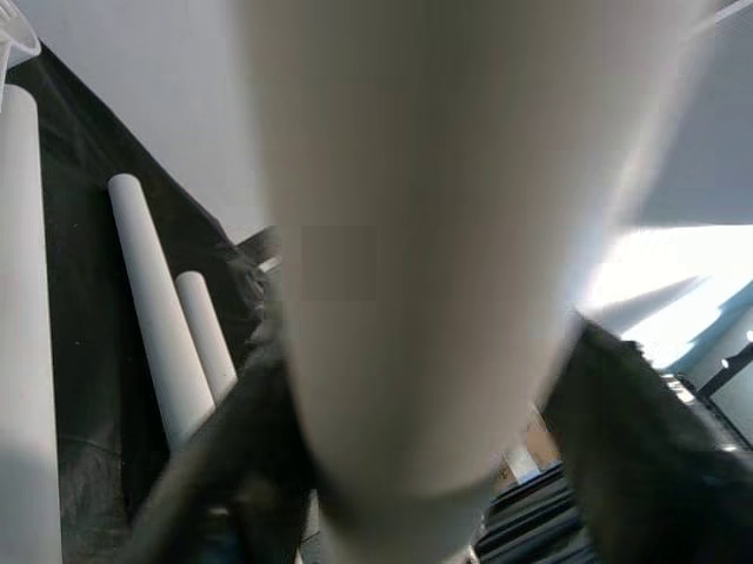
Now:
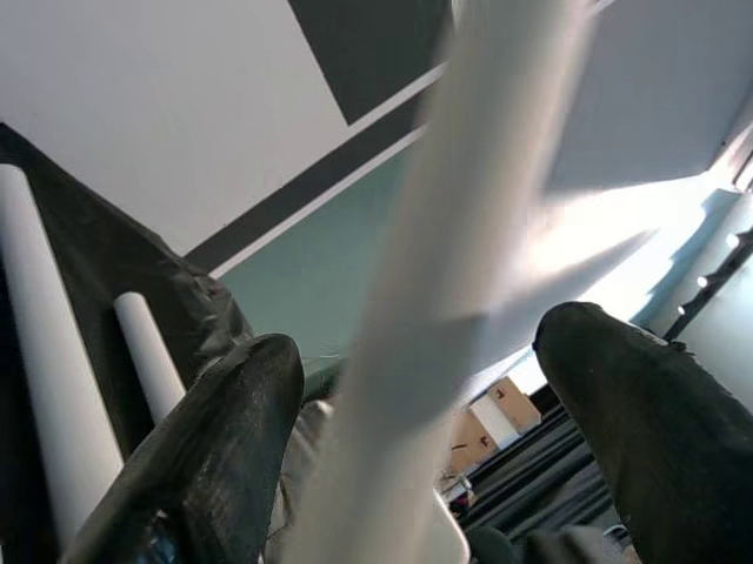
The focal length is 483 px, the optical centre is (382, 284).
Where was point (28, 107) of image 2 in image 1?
[118, 82]
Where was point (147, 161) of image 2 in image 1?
[218, 147]
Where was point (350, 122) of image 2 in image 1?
hidden
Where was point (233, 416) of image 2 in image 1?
on the gripper
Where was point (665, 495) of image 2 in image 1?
on the gripper
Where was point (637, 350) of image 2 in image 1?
on the gripper
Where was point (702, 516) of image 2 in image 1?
on the gripper
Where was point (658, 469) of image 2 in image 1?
on the gripper
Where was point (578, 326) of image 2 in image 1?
on the gripper
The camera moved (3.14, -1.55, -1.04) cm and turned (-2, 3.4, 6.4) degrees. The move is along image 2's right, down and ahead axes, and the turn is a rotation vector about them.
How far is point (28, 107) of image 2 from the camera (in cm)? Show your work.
In image 1: (118, 82)
Lens distortion: small
Without the rotation = (118, 82) rotated by (2, -3.4, -6.4) degrees = (52, 88)
Shift in x = 52 − 28 = 24 px
Pixels from centre = 52 − 382 = -330 px
Depth = (focal length × move right − pixels from centre × move ahead) / shift = (483 × 3.14 − (-330) × (-1.04)) / 24 = (1516.62 − 343.2) / 24 = 1173.42 / 24 = 48.9 cm
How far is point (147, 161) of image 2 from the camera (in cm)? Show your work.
In image 1: (218, 147)
Lens distortion: small
Without the rotation = (218, 147) rotated by (2, -3.4, -6.4) degrees = (168, 147)
Shift in x = 168 − 147 = 21 px
Pixels from centre = 168 − 382 = -214 px
Depth = (focal length × move right − pixels from centre × move ahead) / shift = (483 × 3.14 − (-214) × (-1.04)) / 21 = (1516.62 − 222.56) / 21 = 1294.06 / 21 = 61.6 cm
